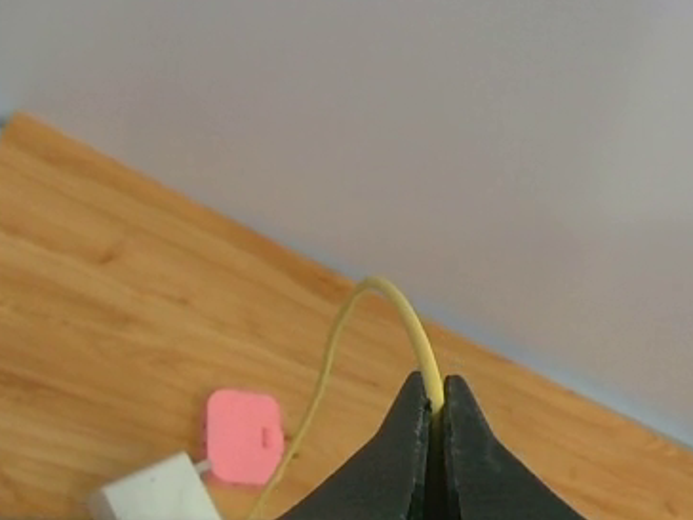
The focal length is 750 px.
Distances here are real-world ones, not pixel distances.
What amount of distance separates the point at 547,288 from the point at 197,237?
0.992 ft

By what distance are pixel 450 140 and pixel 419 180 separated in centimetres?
4.6

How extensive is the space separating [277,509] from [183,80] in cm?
29.7

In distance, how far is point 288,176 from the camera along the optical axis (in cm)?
58.2

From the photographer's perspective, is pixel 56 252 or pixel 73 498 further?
pixel 56 252

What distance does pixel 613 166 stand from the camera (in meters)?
0.54

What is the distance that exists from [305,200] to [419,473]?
20.10 inches

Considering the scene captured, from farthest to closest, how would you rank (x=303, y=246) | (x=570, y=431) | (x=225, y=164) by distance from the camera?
1. (x=570, y=431)
2. (x=303, y=246)
3. (x=225, y=164)

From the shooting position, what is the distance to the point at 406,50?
487mm

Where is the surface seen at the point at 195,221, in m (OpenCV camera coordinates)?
(-0.116, -0.029, 0.601)

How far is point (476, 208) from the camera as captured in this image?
0.58 m

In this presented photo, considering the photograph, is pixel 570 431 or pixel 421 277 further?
pixel 570 431

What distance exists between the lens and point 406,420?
0.387 ft

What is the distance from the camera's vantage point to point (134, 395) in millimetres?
497

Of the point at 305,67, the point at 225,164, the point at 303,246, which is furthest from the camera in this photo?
the point at 303,246

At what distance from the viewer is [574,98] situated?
498mm

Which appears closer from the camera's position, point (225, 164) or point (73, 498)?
point (73, 498)

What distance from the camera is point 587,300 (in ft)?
2.16

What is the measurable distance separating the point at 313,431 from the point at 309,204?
17.8cm

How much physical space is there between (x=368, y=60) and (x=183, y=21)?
4.64 inches

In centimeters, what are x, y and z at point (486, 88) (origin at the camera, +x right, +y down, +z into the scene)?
(9.5, -11.6, 50.1)

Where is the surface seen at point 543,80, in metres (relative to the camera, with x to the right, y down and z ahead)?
(0.132, -0.120, 0.491)

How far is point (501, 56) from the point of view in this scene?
1.577 ft
